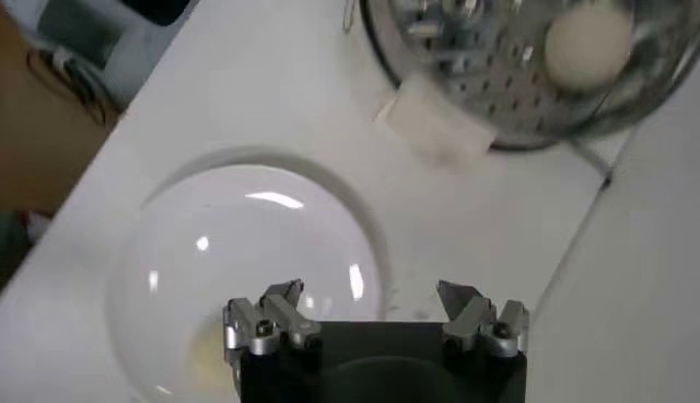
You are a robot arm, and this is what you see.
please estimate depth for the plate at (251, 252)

The distance from the camera to the plate at (251, 252) is 437 millimetres.

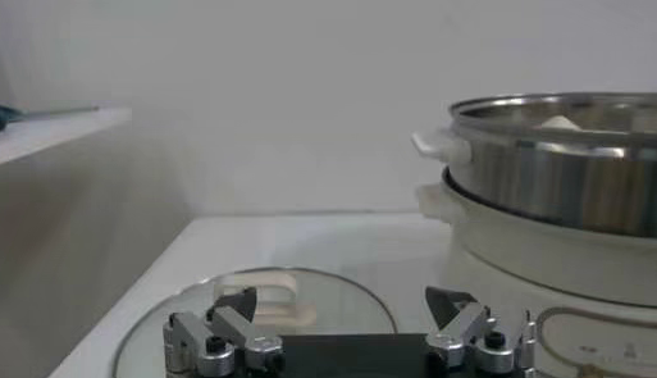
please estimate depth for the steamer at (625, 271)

The distance from the camera to the steamer at (625, 271) is 301 millimetres.

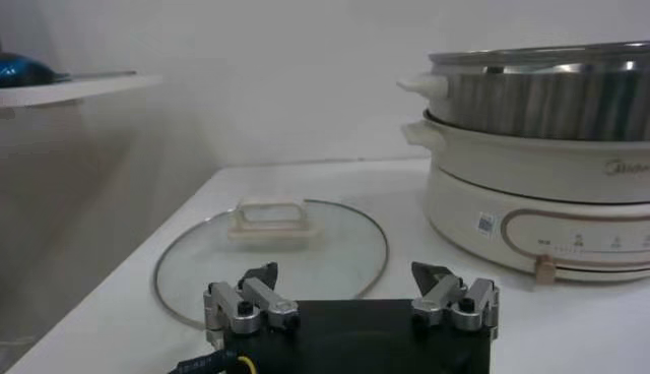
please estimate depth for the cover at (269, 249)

The distance from the camera to the cover at (269, 249) is 424 millimetres.

